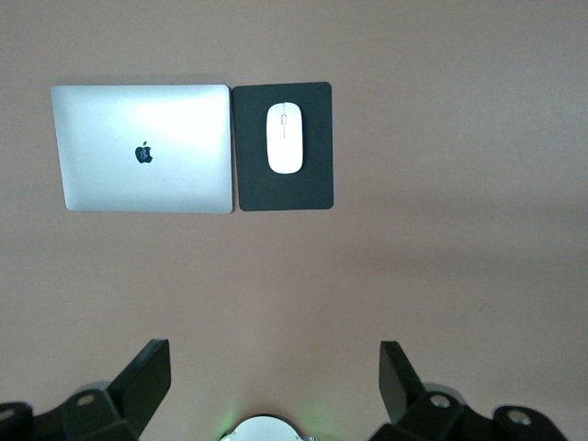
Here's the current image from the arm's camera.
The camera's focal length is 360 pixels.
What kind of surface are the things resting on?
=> They are resting on a plain, smooth, beige-grey surface.
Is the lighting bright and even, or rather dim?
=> Rather dim, with soft shadows
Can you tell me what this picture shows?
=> A closed silver laptop sits beside a white mouse on a dark mouse pad, with black gripper parts and a white rounded object along the bottom edge.
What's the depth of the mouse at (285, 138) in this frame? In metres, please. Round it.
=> 0.59
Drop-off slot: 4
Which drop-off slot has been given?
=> The drop-off slot given is 4.
